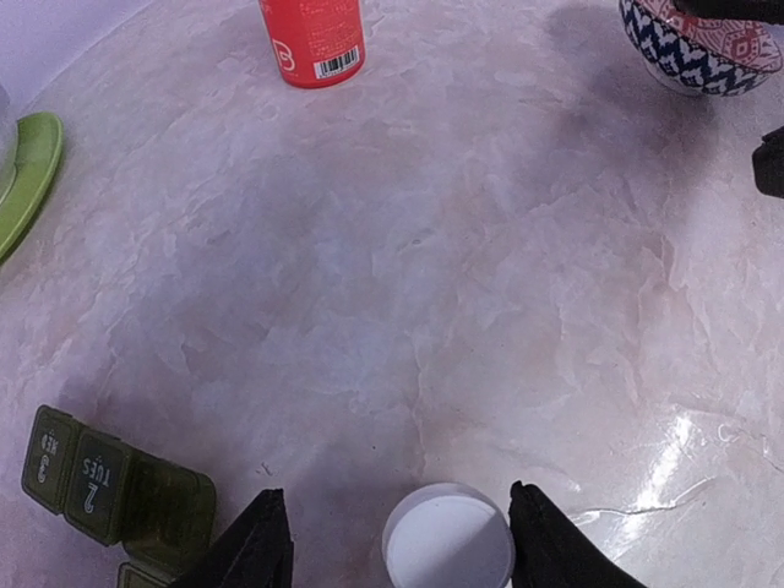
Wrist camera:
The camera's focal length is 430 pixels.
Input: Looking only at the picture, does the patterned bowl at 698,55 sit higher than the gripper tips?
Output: yes
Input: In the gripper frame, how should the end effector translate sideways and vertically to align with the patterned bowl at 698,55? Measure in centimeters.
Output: right by 15.9 / up by 12.8
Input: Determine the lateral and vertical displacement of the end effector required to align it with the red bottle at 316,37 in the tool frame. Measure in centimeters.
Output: left by 4.0 / up by 12.1
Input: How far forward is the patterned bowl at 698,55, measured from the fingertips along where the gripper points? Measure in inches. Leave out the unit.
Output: 5.4
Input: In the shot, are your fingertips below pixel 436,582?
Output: no
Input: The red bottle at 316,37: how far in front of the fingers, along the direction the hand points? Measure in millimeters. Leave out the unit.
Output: 170
